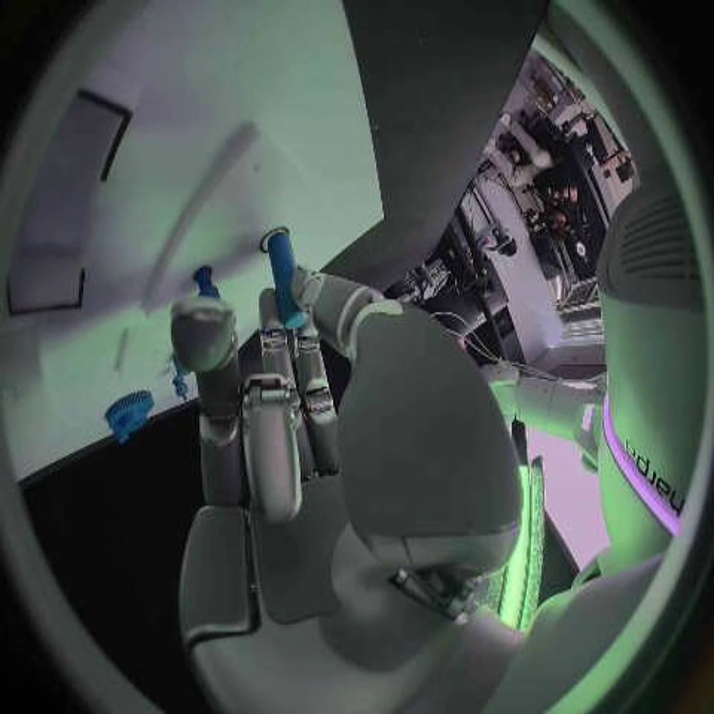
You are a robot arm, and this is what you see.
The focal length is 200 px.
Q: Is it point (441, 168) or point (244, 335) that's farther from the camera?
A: point (244, 335)
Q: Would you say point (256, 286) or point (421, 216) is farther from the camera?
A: point (421, 216)
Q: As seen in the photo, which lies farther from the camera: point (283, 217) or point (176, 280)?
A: point (283, 217)
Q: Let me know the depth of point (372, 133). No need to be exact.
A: around 9 cm
